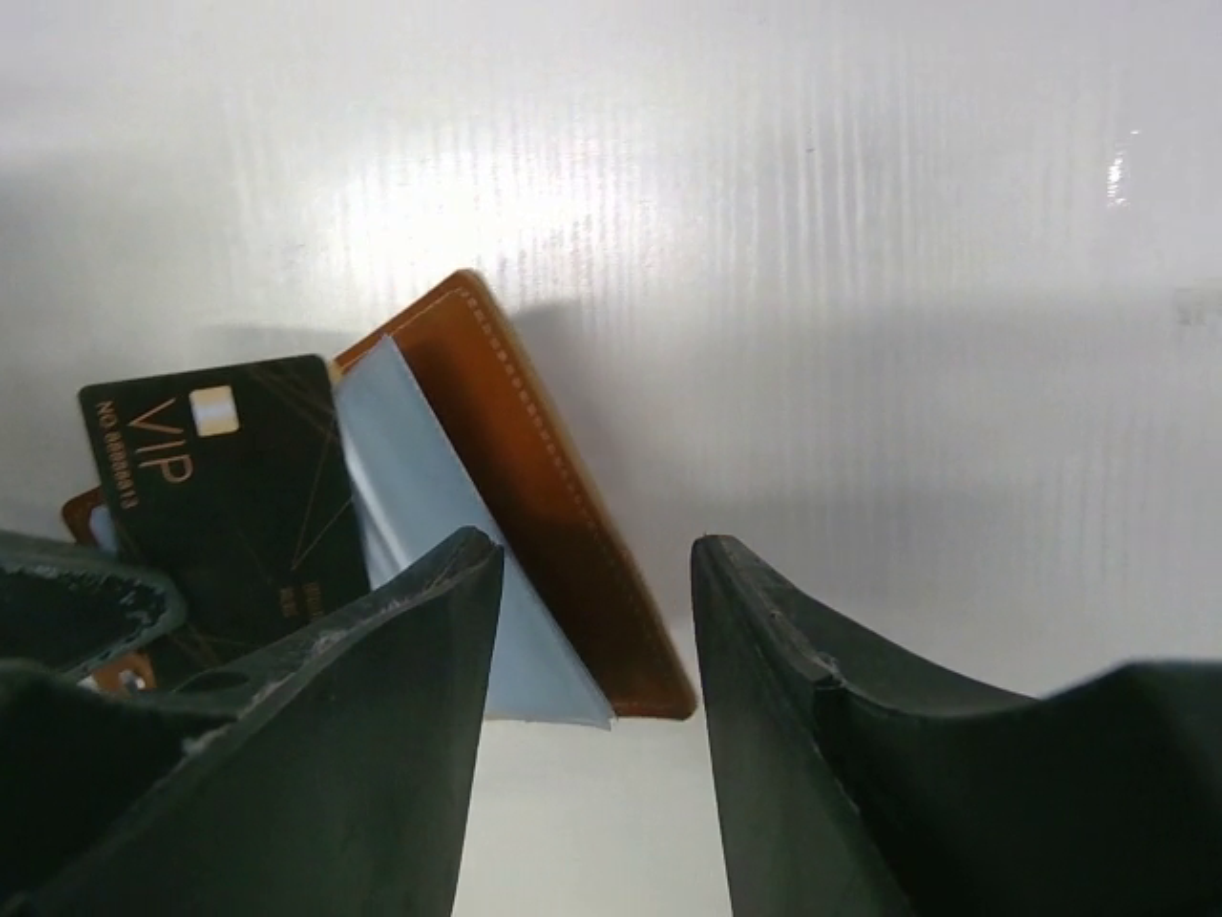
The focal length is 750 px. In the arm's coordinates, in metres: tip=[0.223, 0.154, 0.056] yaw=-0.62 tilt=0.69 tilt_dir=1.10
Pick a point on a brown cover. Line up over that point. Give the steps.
Brown cover: pixel (455, 339)
Where the gripper would land: (599, 533)
Offset right in the picture ≈ -0.032 m
Offset up in the picture ≈ 0.041 m
Picture right, in the arm's axes = (cos(yaw), sin(yaw)) = (cos(-0.62), sin(-0.62)) = (0.814, -0.581)
Picture up, in the arm's axes = (-sin(yaw), cos(yaw)) = (0.581, 0.814)
Move = offset right × picture right + offset up × picture up = -0.032 × (0.814, -0.581) + 0.041 × (0.581, 0.814) = (-0.002, 0.052) m
New position = tip + move = (0.223, 0.154) + (-0.002, 0.052) = (0.221, 0.206) m
Distance to move = √((-0.002)² + 0.052²) = 0.052 m
Lined up before the move (within 0.02 m)? 0.052 ≥ 0.02, so no
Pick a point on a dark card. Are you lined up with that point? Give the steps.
Dark card: pixel (226, 491)
Where the gripper would land: (599, 533)
Offset right in the picture ≈ -0.097 m
Offset up in the picture ≈ 0.002 m
Picture right, in the arm's axes = (cos(yaw), sin(yaw)) = (cos(-0.62), sin(-0.62)) = (0.814, -0.581)
Picture up, in the arm's axes = (-sin(yaw), cos(yaw)) = (0.581, 0.814)
Move = offset right × picture right + offset up × picture up = -0.097 × (0.814, -0.581) + 0.002 × (0.581, 0.814) = (-0.078, 0.058) m
New position = tip + move = (0.223, 0.154) + (-0.078, 0.058) = (0.145, 0.212) m
Distance to move = √((-0.078)² + 0.058²) = 0.097 m
Lined up (within 0.02 m)? 0.097 ≥ 0.02, so no
